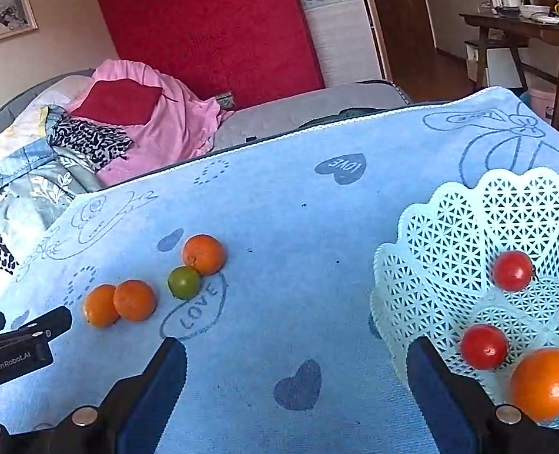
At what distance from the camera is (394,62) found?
13.636ft

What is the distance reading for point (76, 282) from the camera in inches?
15.63

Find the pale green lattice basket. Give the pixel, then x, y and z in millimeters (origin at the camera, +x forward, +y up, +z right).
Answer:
(556, 200), at (208, 23, 203)

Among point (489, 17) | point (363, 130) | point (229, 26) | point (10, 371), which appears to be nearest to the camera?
point (10, 371)

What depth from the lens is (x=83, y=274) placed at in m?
0.41

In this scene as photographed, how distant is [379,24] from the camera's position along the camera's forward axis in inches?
116.82

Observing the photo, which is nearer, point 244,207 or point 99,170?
point 244,207

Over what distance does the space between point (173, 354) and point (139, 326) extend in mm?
225

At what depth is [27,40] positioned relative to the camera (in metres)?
1.91

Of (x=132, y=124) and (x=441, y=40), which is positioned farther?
(x=441, y=40)

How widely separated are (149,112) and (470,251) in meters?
1.83

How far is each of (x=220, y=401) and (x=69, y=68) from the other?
10.051ft

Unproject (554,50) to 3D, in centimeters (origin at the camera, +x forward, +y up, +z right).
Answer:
(164.7, 120.2, 176.8)

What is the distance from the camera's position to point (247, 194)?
1.438 ft

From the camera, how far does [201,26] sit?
109.71 inches

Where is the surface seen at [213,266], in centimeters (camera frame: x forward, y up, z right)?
(32.2, -3.5, -6.0)

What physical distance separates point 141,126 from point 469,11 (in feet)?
11.27

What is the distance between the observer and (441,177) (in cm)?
33.6
